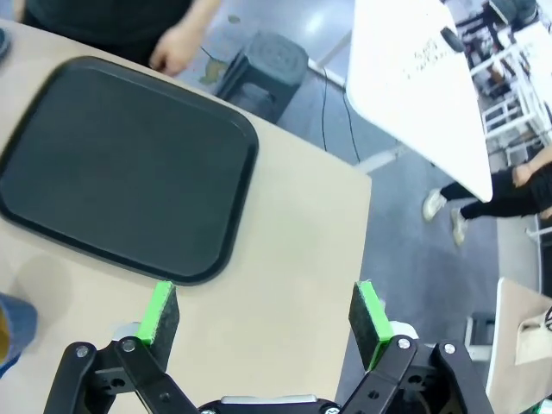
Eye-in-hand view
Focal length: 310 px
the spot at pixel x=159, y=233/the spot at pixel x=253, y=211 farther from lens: the spot at pixel x=253, y=211
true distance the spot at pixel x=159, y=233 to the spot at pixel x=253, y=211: 13.6 cm
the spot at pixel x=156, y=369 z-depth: 8.3 cm
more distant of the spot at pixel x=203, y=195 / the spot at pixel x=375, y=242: the spot at pixel x=375, y=242
